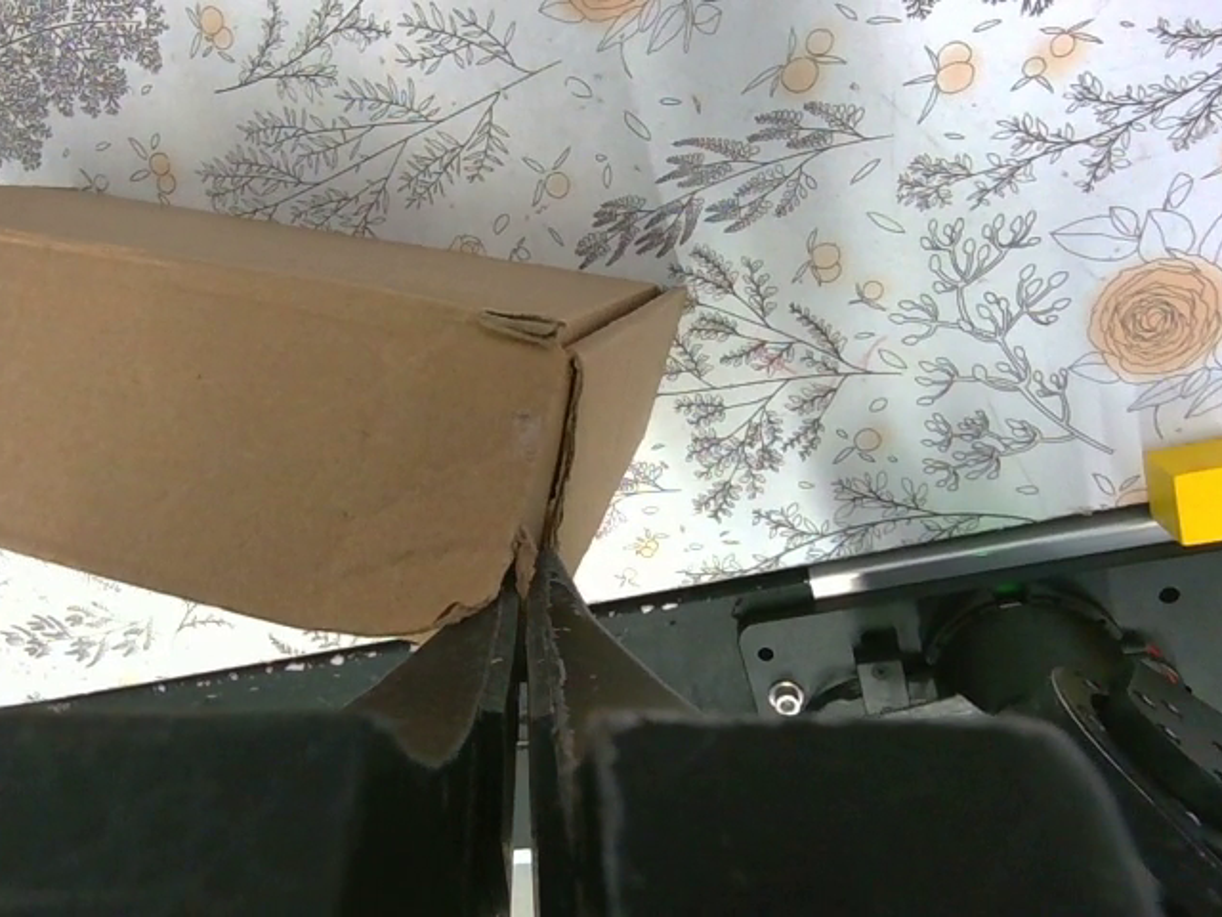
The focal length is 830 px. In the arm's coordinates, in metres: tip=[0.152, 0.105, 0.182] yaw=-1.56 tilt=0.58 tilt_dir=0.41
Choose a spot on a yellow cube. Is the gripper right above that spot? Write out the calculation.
Yellow cube: at (1211, 488)
Where the gripper would land: (649, 356)
Gap right in the picture: about 0.182 m
Gap up in the picture: about -0.029 m
Picture right, in the arm's axes = (cos(yaw), sin(yaw)) = (cos(-1.56), sin(-1.56)) = (0.011, -1.000)
Picture up, in the arm's axes = (-sin(yaw), cos(yaw)) = (1.000, 0.011)
Move = gap right * picture right + gap up * picture up = 0.182 * (0.011, -1.000) + (-0.029) * (1.000, 0.011) = (-0.027, -0.182) m
Target = tip + move = (0.152, 0.105) + (-0.027, -0.182) = (0.125, -0.077) m
Length of the move = sqrt((-0.027)^2 + (-0.182)^2) = 0.184 m
Lined up (within 0.02 m)? 0.184 >= 0.02, so no
